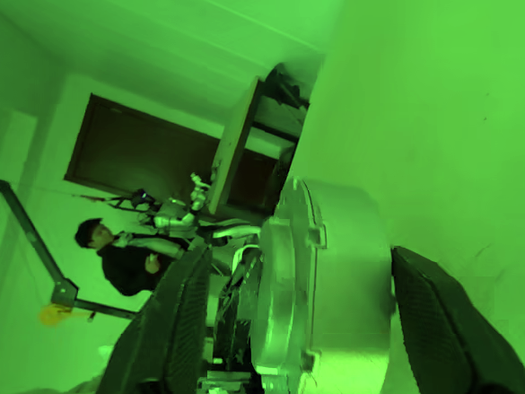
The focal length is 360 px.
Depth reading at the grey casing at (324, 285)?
Relative to the camera, the grey casing at (324, 285) sits at a depth of 9.1 centimetres.
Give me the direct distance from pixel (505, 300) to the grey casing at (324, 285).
The distance separating pixel (505, 300) and the grey casing at (324, 285) is roughly 16.1 centimetres.
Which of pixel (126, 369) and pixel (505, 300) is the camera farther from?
Between pixel (126, 369) and pixel (505, 300), the more distant from the lens is pixel (505, 300).
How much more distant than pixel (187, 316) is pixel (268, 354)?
From the camera, pixel (268, 354) is more distant than pixel (187, 316) by 3.0 centimetres.
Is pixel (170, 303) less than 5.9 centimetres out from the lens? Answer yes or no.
no
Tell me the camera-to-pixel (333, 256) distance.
From where the picture was taken, pixel (333, 256) is about 9.3 centimetres away.
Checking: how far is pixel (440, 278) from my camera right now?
The distance from the camera to pixel (440, 278) is 8.1 centimetres.
